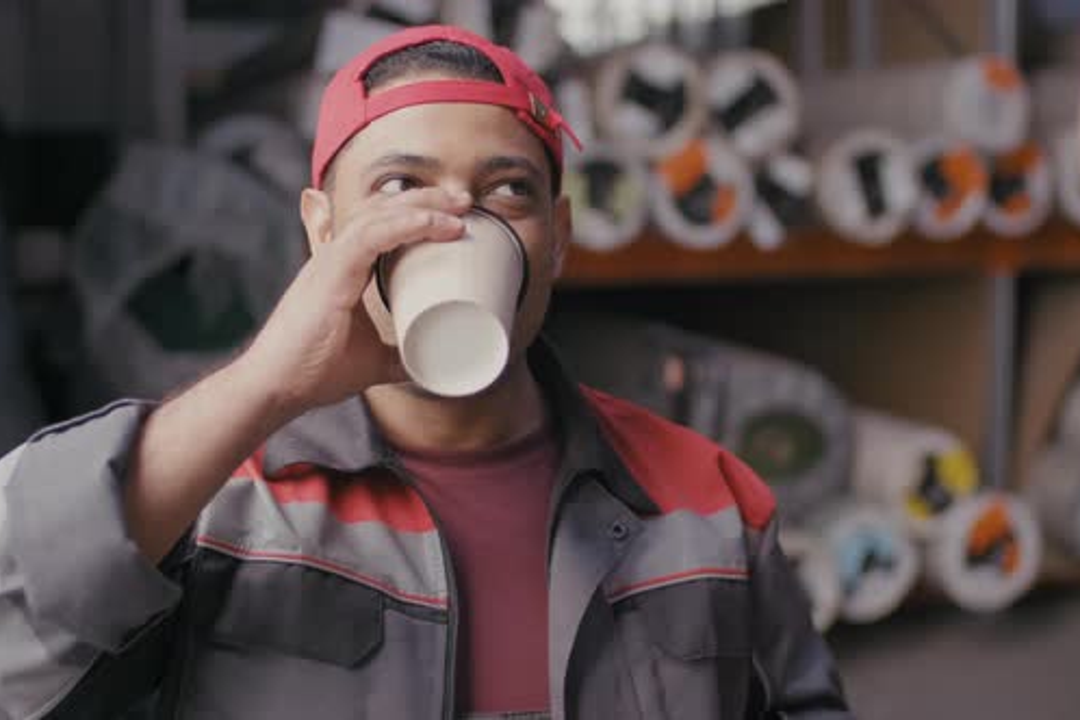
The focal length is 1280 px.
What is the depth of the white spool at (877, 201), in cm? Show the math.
Edges: (865, 129), (865, 245)
Real size: about 18.9 cm
Apparent size = 245 - 129 = 116 px
Depth = focal length * real size / apparent size = 1280 * 18.9 / 116 = 208.6 cm
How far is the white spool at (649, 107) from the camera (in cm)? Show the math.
Edges: (651, 44), (651, 157)
Real size: about 17.5 cm
Apparent size = 157 - 44 = 113 px
Depth = focal length * real size / apparent size = 1280 * 17.5 / 113 = 198.2 cm
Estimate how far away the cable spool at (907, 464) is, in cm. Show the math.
Edges: (852, 472), (979, 472)
Real size: about 22.1 cm
Apparent size = 979 - 852 = 127 px
Depth = focal length * real size / apparent size = 1280 * 22.1 / 127 = 222.7 cm
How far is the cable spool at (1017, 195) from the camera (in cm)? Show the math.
Edges: (1027, 141), (1027, 236)
Real size: about 16.4 cm
Apparent size = 236 - 141 = 95 px
Depth = focal length * real size / apparent size = 1280 * 16.4 / 95 = 221.0 cm
